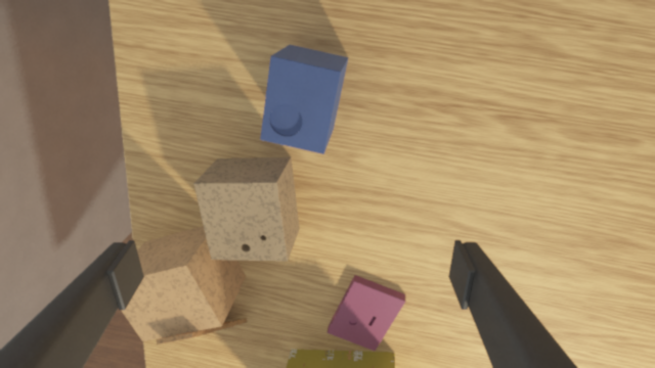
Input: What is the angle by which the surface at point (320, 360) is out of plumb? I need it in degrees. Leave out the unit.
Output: 0
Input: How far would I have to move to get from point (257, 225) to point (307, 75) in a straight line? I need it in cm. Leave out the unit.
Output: 14.7
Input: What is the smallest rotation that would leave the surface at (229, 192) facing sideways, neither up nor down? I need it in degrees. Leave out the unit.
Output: 90
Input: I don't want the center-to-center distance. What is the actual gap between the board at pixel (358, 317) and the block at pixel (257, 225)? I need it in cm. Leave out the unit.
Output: 8.1
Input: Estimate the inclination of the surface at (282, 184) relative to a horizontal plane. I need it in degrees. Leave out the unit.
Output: 90
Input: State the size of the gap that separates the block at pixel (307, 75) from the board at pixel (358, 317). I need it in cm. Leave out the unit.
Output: 16.9
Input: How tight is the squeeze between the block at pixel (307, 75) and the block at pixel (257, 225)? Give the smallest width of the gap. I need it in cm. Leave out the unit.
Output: 3.8
